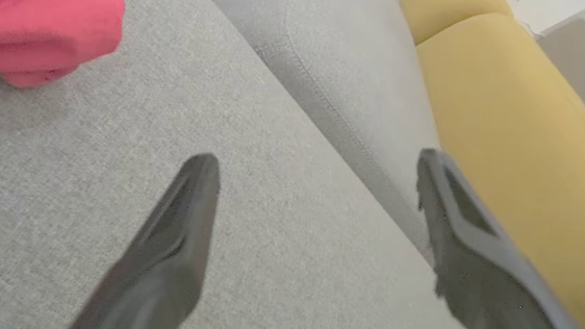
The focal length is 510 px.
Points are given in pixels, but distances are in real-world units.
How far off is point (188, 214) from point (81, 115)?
16.2cm

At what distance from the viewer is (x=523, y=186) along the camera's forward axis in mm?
1000

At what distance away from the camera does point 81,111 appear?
0.756ft

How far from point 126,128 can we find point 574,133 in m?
1.040

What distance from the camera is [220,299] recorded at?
252 mm

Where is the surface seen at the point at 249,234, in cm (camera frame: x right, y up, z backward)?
(-2.4, -3.9, -29.3)

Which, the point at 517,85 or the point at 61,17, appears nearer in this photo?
the point at 61,17

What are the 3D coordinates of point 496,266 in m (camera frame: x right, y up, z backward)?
(0.030, -0.015, -0.075)

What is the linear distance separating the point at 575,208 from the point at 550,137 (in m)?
0.212

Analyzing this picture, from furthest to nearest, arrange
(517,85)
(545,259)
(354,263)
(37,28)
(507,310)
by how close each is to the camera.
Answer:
(517,85) → (545,259) → (354,263) → (37,28) → (507,310)

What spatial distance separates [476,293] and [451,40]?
65.57 inches

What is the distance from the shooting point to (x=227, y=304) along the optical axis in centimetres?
25.4

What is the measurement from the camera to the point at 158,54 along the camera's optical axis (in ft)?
0.983

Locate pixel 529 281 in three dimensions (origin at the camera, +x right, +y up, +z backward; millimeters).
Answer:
(34, -17, -72)

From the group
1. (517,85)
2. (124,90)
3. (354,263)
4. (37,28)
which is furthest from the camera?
(517,85)

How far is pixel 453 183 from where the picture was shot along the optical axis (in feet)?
0.306

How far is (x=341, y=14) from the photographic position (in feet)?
2.765

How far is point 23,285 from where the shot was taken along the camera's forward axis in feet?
0.586

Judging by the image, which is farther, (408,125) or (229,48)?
(408,125)

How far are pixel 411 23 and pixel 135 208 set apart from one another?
175.2cm

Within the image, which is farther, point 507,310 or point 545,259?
point 545,259

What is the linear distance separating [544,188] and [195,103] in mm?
861

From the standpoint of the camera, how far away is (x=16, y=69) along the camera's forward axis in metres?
0.189
